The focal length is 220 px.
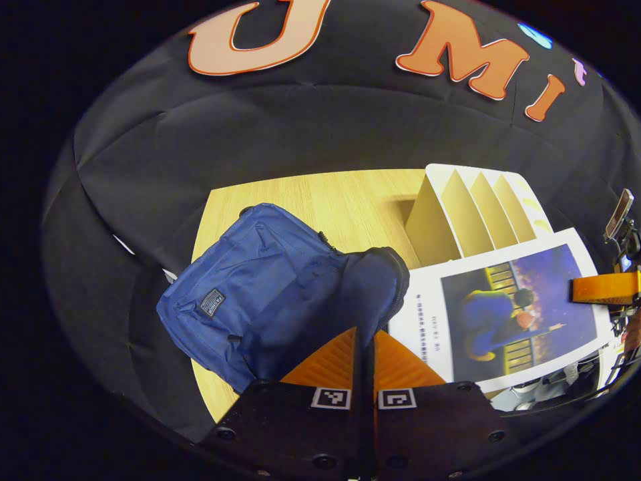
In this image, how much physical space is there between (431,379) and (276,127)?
20.94 inches

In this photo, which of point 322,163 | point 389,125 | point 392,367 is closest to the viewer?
point 392,367

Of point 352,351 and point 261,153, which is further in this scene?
point 261,153

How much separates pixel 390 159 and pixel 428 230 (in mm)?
313

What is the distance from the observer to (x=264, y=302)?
29.6cm

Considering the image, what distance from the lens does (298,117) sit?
404mm

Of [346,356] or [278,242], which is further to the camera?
[278,242]

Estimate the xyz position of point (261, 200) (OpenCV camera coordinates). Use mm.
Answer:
(-160, -120, 546)

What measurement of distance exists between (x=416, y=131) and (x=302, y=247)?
1.511 ft

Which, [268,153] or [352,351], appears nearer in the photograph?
[352,351]

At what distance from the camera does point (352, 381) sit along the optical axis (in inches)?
2.99

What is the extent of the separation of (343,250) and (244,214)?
22.1cm

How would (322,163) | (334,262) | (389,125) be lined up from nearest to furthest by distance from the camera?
(334,262), (389,125), (322,163)

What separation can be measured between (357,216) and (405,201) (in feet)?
0.507

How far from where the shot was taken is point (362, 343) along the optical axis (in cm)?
11.8

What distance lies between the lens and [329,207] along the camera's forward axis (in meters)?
0.528

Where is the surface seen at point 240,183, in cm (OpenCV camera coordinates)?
(-23.7, -18.5, 57.3)

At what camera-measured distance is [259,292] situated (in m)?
0.303

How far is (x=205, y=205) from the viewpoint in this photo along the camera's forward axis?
58.3cm

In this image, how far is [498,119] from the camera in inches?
13.92

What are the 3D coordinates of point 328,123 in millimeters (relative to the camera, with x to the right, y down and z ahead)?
(5, -308, 432)

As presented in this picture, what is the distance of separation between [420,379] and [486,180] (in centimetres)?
49.4

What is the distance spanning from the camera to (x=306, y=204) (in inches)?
21.10
